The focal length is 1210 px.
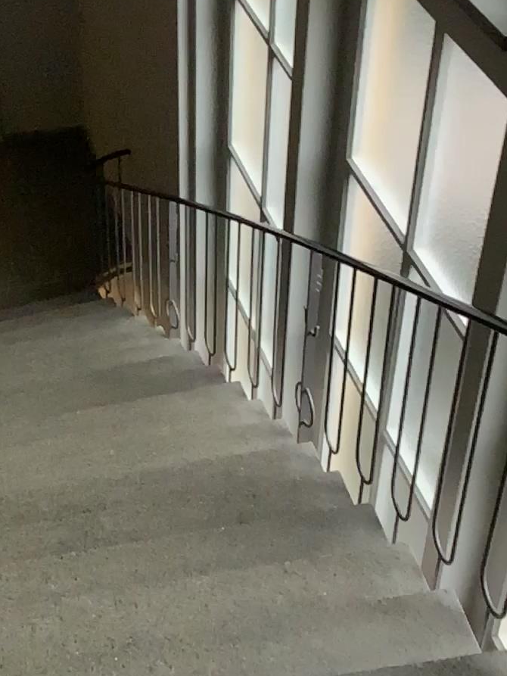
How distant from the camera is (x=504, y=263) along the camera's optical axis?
3124 mm

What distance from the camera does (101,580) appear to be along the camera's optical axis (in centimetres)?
342

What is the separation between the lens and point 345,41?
14.4ft

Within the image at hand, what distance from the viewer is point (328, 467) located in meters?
4.24

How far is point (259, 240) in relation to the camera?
4.86 m

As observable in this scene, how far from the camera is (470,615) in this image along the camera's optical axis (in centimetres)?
308

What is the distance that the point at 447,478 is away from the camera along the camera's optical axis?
3.10 m

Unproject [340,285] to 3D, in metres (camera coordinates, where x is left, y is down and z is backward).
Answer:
(-0.30, -0.18, -4.24)

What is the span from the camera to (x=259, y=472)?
4.28 metres

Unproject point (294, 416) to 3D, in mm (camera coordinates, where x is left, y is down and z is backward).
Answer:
(-156, 299, -4601)

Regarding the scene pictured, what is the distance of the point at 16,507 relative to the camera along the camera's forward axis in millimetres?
4088
